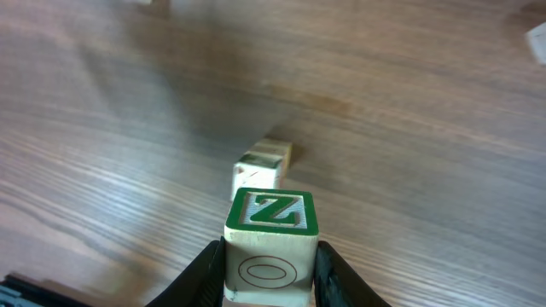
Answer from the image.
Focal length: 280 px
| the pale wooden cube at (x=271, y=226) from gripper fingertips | 1.2 centimeters |
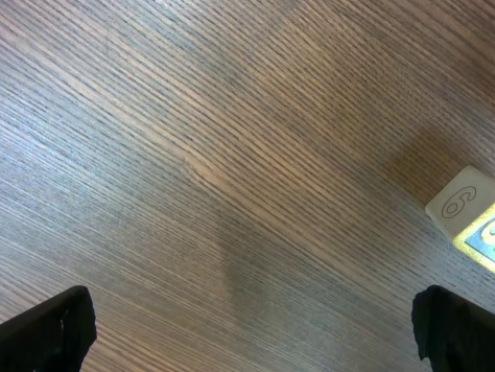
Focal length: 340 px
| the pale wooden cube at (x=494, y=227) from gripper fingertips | 10.5 centimeters |
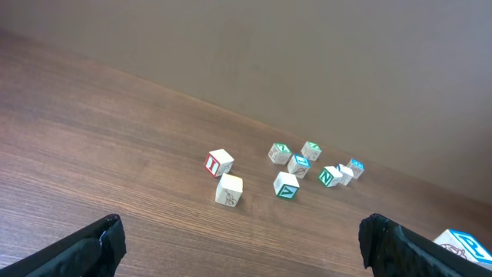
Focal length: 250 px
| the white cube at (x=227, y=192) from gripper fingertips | 24.6 centimeters |
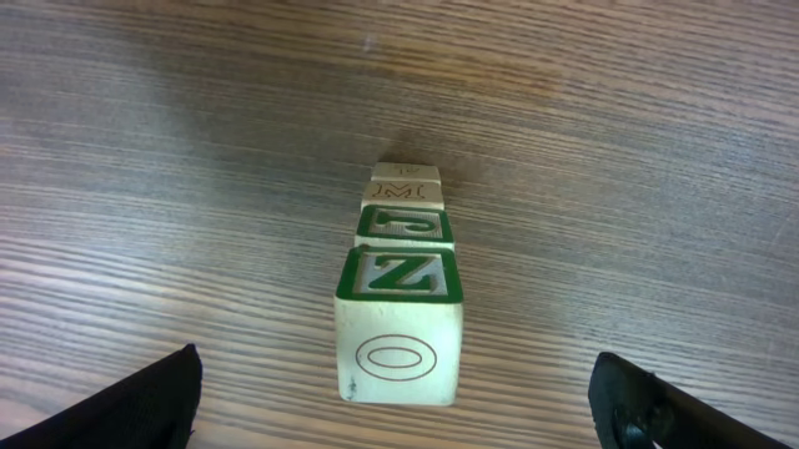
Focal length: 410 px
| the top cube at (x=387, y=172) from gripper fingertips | 10.6 centimeters |
